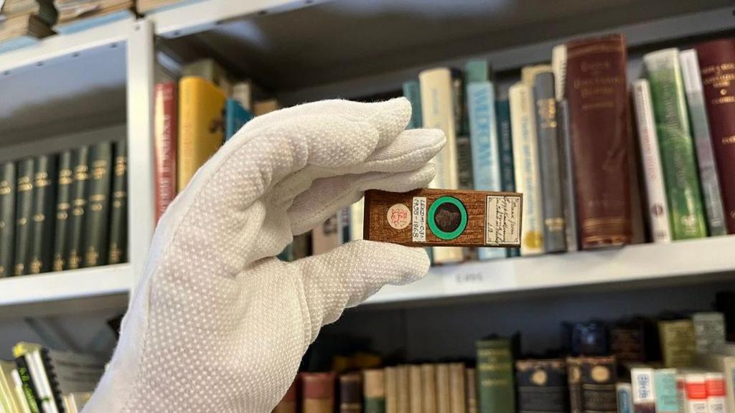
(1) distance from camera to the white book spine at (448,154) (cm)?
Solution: ~114.4 cm
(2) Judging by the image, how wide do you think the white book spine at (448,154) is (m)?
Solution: ~0.041 m
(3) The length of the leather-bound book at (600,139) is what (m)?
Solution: ~0.239 m
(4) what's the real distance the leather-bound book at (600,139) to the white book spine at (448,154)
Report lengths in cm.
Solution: ~18.3 cm
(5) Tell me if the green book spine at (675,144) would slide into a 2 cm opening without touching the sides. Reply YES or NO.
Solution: NO
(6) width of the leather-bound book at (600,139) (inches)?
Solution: ~2.5 in
